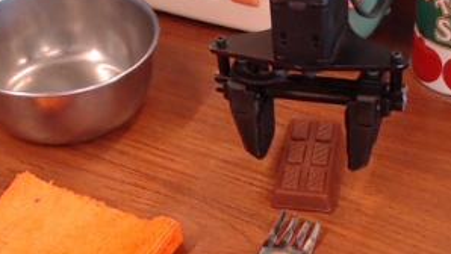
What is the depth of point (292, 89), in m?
0.484
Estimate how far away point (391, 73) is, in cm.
46.0
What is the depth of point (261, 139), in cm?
51.0
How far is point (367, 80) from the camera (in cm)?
46.5
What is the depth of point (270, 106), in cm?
51.6
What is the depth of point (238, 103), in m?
0.490
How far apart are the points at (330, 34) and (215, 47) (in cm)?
6.3
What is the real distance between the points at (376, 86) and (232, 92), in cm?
7.6
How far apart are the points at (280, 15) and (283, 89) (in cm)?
4.9
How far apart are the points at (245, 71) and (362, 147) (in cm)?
7.3
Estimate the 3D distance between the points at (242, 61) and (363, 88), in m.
0.067
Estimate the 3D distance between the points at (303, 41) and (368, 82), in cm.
4.0
